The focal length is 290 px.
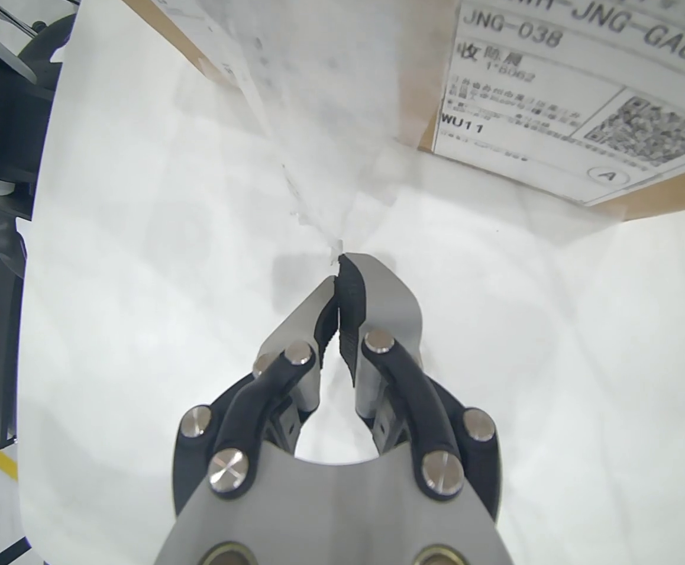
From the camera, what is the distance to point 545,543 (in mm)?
132

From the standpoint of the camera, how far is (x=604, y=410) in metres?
0.12

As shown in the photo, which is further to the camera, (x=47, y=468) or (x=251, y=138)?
(x=47, y=468)

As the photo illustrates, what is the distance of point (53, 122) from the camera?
197 mm

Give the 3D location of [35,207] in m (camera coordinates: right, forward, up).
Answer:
(-0.244, 0.204, 0.059)

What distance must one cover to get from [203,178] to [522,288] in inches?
7.44

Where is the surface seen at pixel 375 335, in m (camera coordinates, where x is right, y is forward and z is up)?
(0.010, 0.089, -0.017)

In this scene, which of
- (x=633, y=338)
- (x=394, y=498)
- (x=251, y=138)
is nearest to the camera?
(x=394, y=498)

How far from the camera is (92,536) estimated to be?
21.2 cm

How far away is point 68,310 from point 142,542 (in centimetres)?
18.7

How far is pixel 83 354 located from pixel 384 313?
9.15 inches

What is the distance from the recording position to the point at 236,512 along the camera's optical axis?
0.169ft

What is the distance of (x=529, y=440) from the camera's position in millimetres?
133

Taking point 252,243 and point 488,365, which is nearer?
point 488,365

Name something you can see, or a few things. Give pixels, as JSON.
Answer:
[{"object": "white printed label", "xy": [575, 88]}]

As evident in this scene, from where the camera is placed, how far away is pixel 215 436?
6.8 cm

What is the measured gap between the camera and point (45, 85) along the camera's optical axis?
440 millimetres

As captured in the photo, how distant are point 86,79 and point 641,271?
1.211 feet
